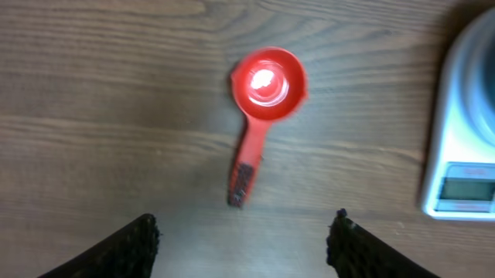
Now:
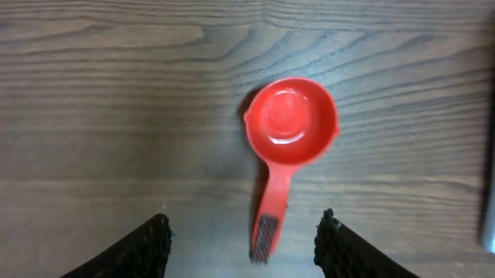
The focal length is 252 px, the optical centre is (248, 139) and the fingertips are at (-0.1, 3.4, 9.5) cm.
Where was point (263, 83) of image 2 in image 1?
[250, 53]
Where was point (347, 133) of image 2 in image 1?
[316, 103]
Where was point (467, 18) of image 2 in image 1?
[418, 20]
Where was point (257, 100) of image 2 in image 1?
[243, 64]
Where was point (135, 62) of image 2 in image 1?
[146, 26]
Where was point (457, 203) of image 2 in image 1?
[401, 171]
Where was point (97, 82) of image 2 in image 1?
[111, 39]
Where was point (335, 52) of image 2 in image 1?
[311, 35]
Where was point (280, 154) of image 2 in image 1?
[259, 112]
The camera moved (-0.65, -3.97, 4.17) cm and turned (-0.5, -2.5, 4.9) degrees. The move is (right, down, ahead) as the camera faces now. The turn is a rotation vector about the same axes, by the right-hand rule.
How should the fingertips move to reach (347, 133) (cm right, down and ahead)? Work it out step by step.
In image 1: (316, 103)
Lens distortion: small
Corrected for the turn = (316, 103) rotated by (0.5, 2.5, -4.9) degrees = (325, 94)
Shift in y = 94 - 133 = -39 px
Pixels from centre = 94 - 139 = -45 px
Depth = (focal length × move down - pixels from centre × move ahead) / shift = (252 × (-3.97) - (-45) × 4.17) / (-39) = (-1000.44 - (-187.65)) / (-39) = -812.79 / (-39) = 20.8 cm
Right of the camera = (x - centre x) × depth / focal length = (347 - 248) × 20.8 / 252 = 8.2 cm
Down from the camera = (y - centre y) × depth / focal length = (133 - 139) × 20.8 / 252 = -0.5 cm
From the fingertips = (right, down, depth) - fingertips = (8.2, -0.5, 20.8) - (-0.1, 3.4, 9.5) = (8.3, -3.9, 11.3) cm
Is that point where the fingertips would close? no
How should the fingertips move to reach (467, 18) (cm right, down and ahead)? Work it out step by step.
In image 1: (418, 20)
Lens distortion: small
Corrected for the turn = (418, 20) rotated by (0.5, 2.5, -4.9) degrees = (424, -1)
Shift in x = 424 - 467 = -43 px
Pixels from centre = 424 - 248 = 176 px
Depth = (focal length × move right - pixels from centre × move ahead) / shift = (252 × (-0.65) - 176 × 4.17) / (-43) = (-163.8 - 733.92) / (-43) = -897.72 / (-43) = 20.9 cm
Right of the camera ≈ 18.4 cm
Down from the camera ≈ -10.1 cm
From the fingertips = (right, down, depth) - fingertips = (18.4, -10.1, 20.9) - (-0.1, 3.4, 9.5) = (18.5, -13.5, 11.4) cm
Is that point where the fingertips would close? no
